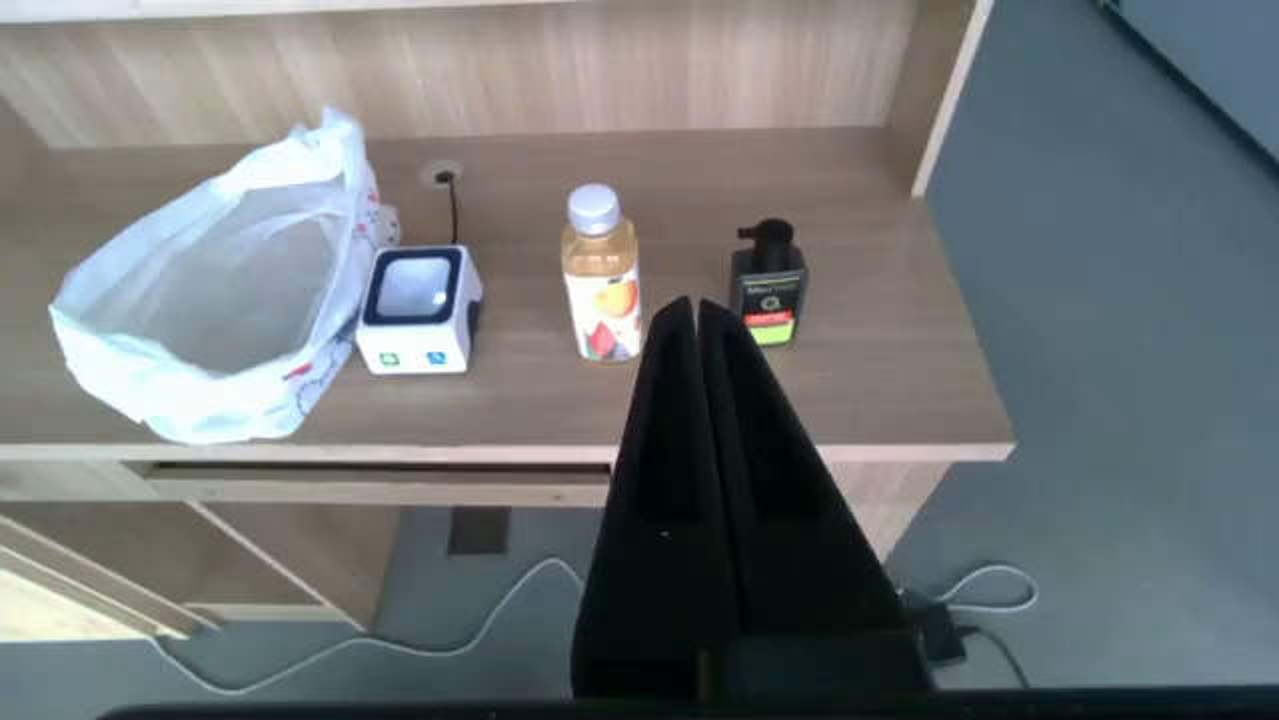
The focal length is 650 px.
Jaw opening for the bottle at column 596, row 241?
I'd say 58mm.
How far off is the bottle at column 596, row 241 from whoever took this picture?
Close to 498mm.
